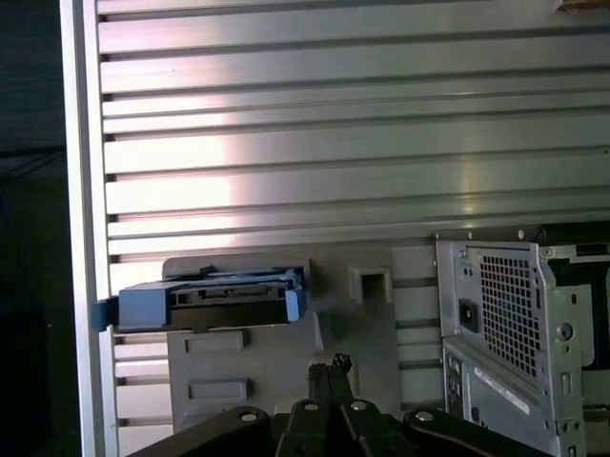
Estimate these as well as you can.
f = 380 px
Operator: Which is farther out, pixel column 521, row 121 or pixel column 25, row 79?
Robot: Out of pixel column 521, row 121 and pixel column 25, row 79, the one further from the camera is pixel column 25, row 79.
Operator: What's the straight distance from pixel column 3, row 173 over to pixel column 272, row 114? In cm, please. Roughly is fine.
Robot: A string stretched from pixel column 3, row 173 to pixel column 272, row 114 would measure 115 cm.
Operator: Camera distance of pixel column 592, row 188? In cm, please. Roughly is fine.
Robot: Pixel column 592, row 188 appears at a camera distance of 37 cm.
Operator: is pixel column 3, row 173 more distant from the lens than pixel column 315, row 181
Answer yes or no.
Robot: Yes.
